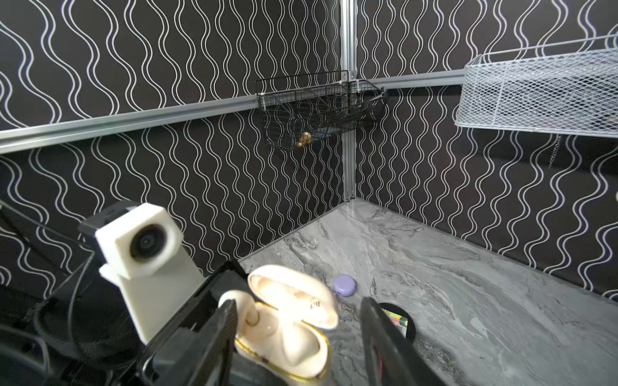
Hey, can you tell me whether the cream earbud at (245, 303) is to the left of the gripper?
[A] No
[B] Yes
B

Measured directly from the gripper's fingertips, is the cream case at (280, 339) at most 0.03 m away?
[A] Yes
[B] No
A

